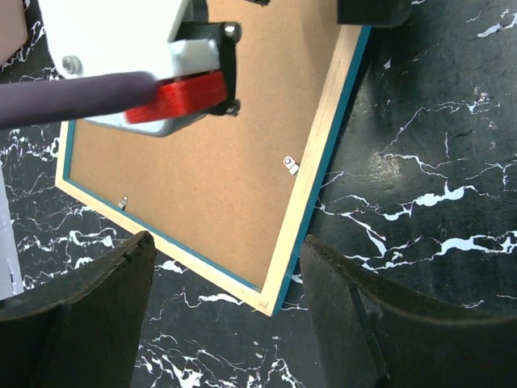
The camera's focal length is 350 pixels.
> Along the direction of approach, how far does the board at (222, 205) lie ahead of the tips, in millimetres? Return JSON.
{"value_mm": 119}
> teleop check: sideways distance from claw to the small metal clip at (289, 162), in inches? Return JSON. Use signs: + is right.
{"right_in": 1.9}
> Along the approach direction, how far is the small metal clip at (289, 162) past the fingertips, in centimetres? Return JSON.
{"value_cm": 12.0}
